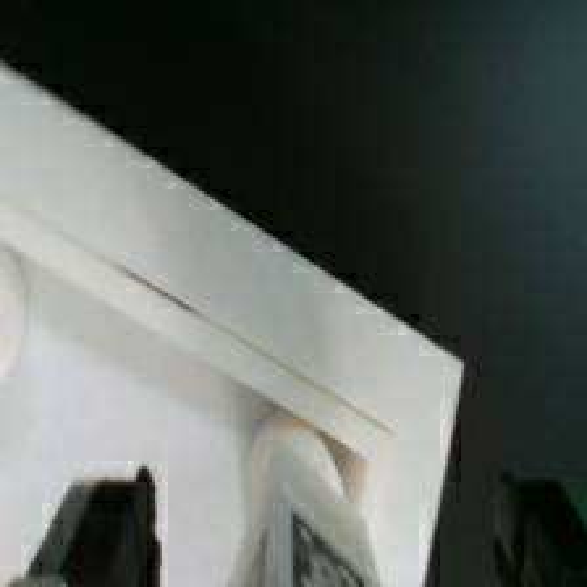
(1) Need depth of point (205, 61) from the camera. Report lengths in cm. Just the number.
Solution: 15.3
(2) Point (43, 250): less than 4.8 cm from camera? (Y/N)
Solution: N
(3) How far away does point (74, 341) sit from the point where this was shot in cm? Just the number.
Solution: 14.2
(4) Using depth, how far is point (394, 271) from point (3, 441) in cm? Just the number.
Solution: 14.4
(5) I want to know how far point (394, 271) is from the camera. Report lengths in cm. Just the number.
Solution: 16.6
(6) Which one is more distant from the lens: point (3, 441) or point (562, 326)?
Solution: point (562, 326)
